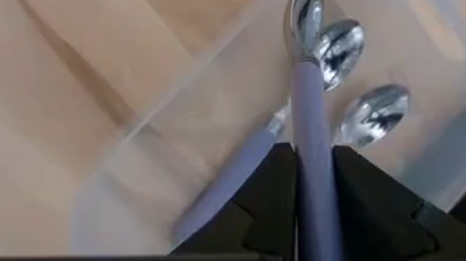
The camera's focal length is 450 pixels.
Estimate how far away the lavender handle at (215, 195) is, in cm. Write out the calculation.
Physical span ≈ 8.2 cm
Endpoints: (177, 242), (269, 132)
Span in the image = √((269 − 177)² + (242 − 132)²) = 143 px
Distance from the camera = focal length × physical span / span in the image = 450 × 8.2 / 143 = 25.8 cm
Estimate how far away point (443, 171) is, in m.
0.32
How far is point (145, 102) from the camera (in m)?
0.25
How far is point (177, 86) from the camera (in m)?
0.25
